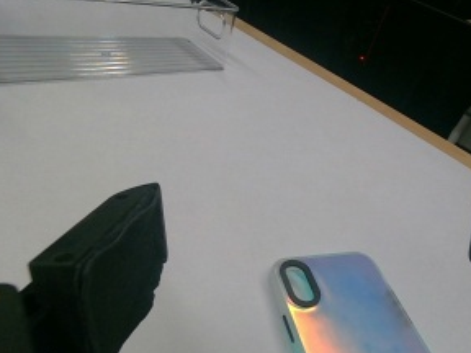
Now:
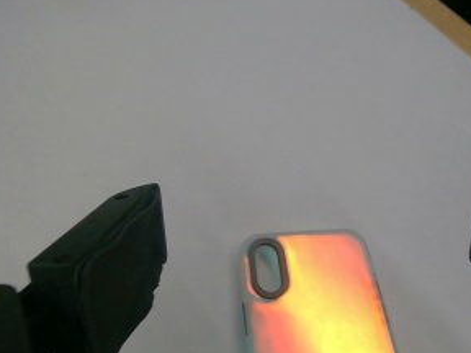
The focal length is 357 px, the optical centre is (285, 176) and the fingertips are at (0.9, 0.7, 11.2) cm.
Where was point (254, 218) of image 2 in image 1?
[275, 246]
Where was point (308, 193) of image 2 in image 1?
[316, 226]
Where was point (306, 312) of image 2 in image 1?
[340, 318]
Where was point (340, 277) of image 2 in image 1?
[361, 288]
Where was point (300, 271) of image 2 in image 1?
[326, 285]
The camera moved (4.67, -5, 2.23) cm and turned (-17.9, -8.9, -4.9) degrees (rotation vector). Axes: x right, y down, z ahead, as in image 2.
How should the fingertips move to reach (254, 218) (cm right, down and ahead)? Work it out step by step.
Match in image 1: (275, 246)
Lens distortion: small
Corrected for the turn = (275, 246) rotated by (17.9, 8.9, 4.9) degrees = (330, 135)
Shift in y = 135 − 218 = -83 px
Pixels from centre = 135 − 176 = -41 px
Depth = (focal length × move down − pixels from centre × move ahead) / shift = (357 × (-5) − (-41) × 2.23) / (-83) = (-1785 − (-91.43)) / (-83) = -1693.57 / (-83) = 20.4 cm
Right of the camera = (x − centre x) × depth / focal length = (254 − 285) × 20.4 / 357 = -1.8 cm
Down from the camera = (y − centre y) × depth / focal length = (218 − 176) × 20.4 / 357 = 2.4 cm
Offset = (right, down, depth) − fingertips = (-1.8, 2.4, 20.4) − (0.9, 0.7, 11.2) = (-2.7, 1.7, 9.2) cm
Between the fingers? no
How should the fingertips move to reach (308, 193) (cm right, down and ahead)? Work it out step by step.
Match in image 1: (316, 226)
Lens distortion: small
Corrected for the turn = (316, 226) rotated by (17.9, 8.9, 4.9) degrees = (374, 118)
Shift in y = 118 − 193 = -75 px
Pixels from centre = 118 − 176 = -58 px
Depth = (focal length × move down − pixels from centre × move ahead) / shift = (357 × (-5) − (-58) × 2.23) / (-75) = (-1785 − (-129.34)) / (-75) = -1655.66 / (-75) = 22.1 cm
Right of the camera = (x − centre x) × depth / focal length = (308 − 285) × 22.1 / 357 = 1.4 cm
Down from the camera = (y − centre y) × depth / focal length = (193 − 176) × 22.1 / 357 = 1.1 cm
Offset = (right, down, depth) − fingertips = (1.4, 1.1, 22.1) − (0.9, 0.7, 11.2) = (0.5, 0.4, 10.9) cm
Between the fingers? no
